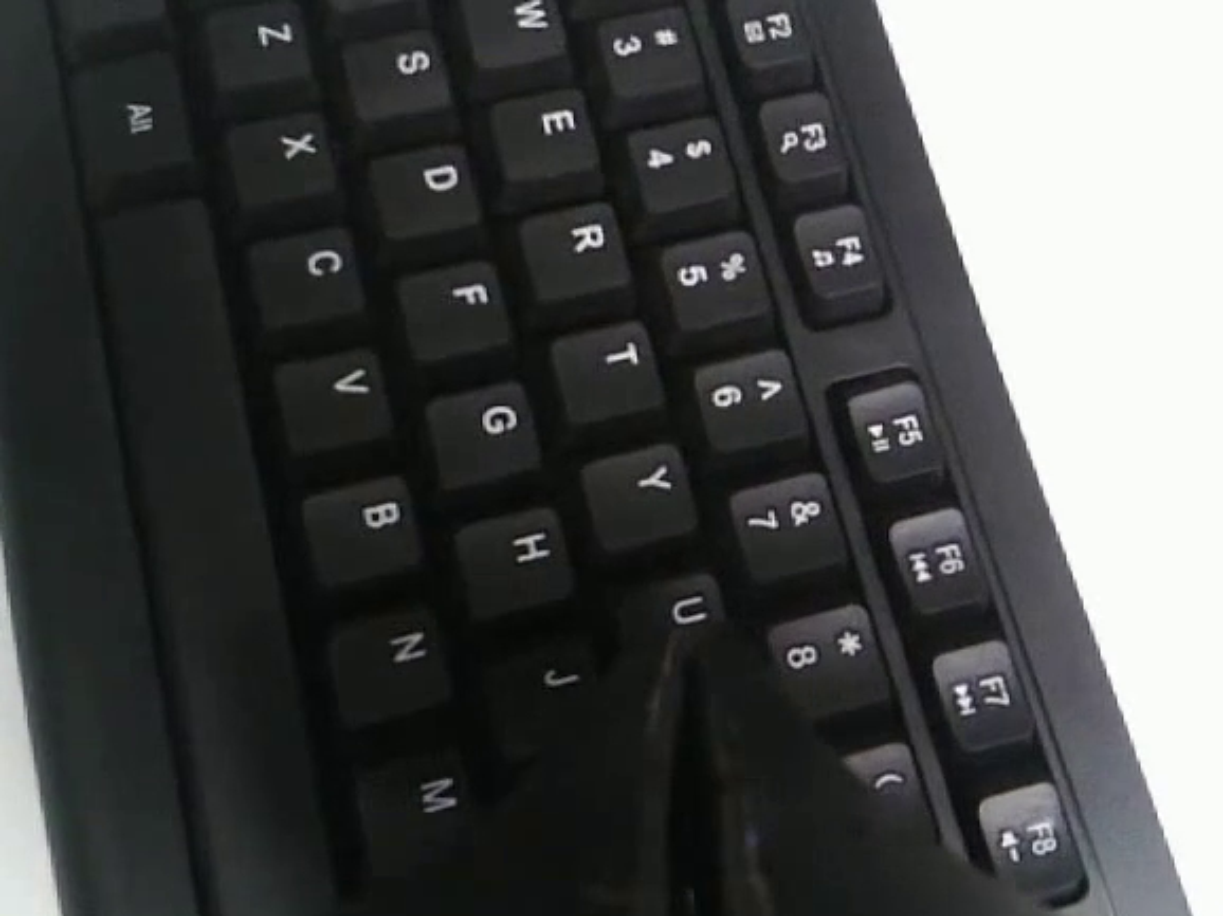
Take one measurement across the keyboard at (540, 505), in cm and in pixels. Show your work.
Actual size ≈ 14.3 cm
Opposite edges: (47, 506), (1042, 504)
Size in the image = √((1042 − 47)² + (506 − 504)²) = 995 px
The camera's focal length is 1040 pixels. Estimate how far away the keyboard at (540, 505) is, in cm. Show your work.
Distance = focal length × actual size / size in the image = 1040 × 14.3 / 995 = 14.9 cm
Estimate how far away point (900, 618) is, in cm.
14.8
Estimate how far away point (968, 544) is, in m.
0.150
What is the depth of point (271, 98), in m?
0.160
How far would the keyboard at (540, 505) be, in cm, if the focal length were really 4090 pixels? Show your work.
Distance = focal length × actual size / size in the image = 4090 × 14.3 / 995 = 58.8 cm
